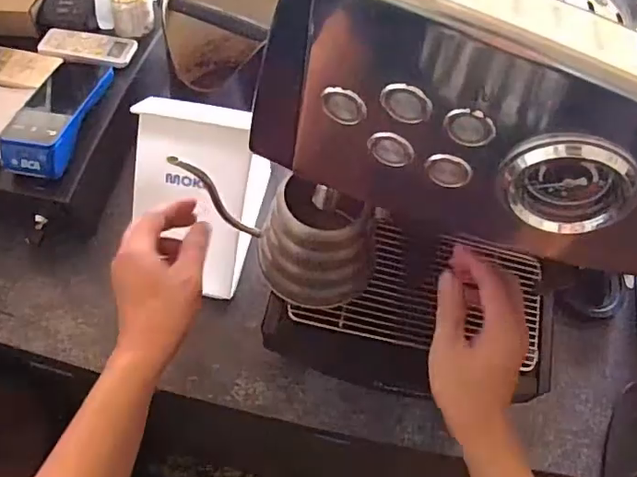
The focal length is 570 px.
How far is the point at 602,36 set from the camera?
0.198 m

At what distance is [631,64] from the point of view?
19.6 centimetres

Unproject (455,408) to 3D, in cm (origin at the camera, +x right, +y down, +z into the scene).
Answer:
(10.1, 12.2, 39.0)

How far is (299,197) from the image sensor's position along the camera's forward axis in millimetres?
457

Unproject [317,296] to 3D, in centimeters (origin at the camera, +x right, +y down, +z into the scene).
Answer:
(-0.1, 5.3, 52.2)

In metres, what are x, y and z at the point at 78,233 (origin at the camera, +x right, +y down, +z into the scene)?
(-0.316, -0.012, 0.702)

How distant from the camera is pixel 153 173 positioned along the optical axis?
1.873 feet

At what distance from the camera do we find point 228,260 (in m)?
0.608

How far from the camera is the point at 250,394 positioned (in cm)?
60.7

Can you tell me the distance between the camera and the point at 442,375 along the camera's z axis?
0.398 m

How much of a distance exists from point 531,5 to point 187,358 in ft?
1.751

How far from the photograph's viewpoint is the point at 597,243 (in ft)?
1.247

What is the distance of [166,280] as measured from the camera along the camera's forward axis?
43.0cm
